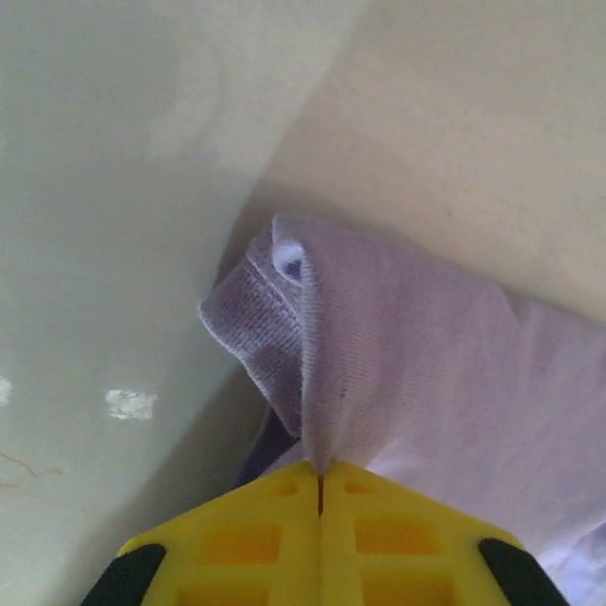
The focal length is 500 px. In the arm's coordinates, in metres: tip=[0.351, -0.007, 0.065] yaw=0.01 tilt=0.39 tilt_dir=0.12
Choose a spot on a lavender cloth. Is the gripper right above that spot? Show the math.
Lavender cloth: pixel (513, 410)
Going straight down, the gripper lands at: (267, 394)
Error right in the picture ~ 0.091 m
Error up in the picture ~ -0.035 m
Picture right, in the arm's axes = (cos(yaw), sin(yaw)) = (cos(0.01), sin(0.01)) = (1.000, 0.010)
Picture up, in the arm's axes = (-sin(yaw), cos(yaw)) = (-0.010, 1.000)
Move = error right * picture right + error up * picture up = 0.091 * (1.000, 0.010) + (-0.035) * (-0.010, 1.000) = (0.091, -0.034) m
Goal = tip + move = (0.351, -0.007) + (0.091, -0.034) = (0.442, -0.041) m
Distance to move = sqrt(0.091**2 + (-0.034)**2) = 0.097 m
Lined up (within 0.02 m)? 0.097 >= 0.02, so no
